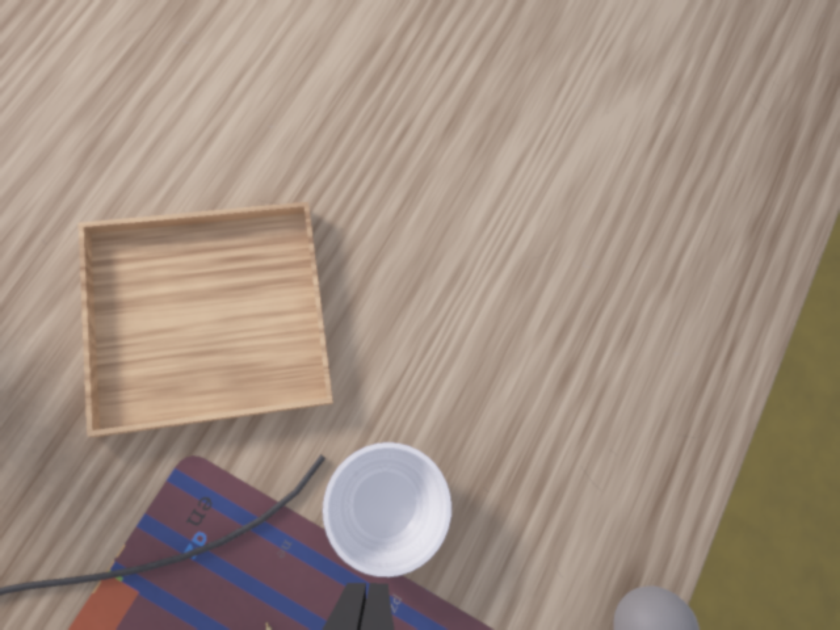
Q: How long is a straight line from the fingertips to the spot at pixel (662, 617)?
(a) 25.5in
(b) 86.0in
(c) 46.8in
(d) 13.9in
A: (d) 13.9in
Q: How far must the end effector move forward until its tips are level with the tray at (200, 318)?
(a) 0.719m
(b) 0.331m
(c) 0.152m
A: (b) 0.331m
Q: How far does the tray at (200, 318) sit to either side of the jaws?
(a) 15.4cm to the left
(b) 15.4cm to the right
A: (a) 15.4cm to the left
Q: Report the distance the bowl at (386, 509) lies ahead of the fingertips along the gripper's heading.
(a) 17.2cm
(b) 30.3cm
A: (b) 30.3cm
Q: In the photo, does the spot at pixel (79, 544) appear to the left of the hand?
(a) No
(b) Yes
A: (b) Yes
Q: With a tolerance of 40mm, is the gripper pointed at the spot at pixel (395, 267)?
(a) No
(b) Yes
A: (a) No
